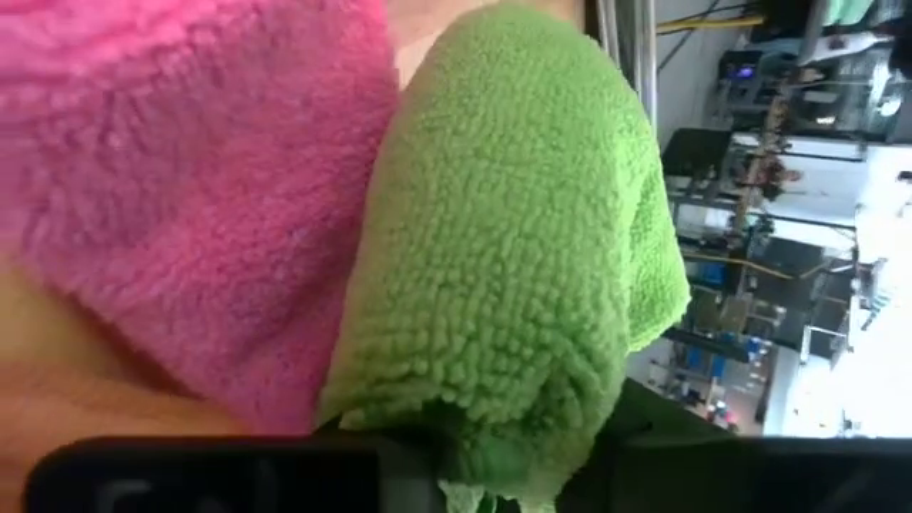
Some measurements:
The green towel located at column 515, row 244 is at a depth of 8.0 centimetres.
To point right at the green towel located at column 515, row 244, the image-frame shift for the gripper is up.
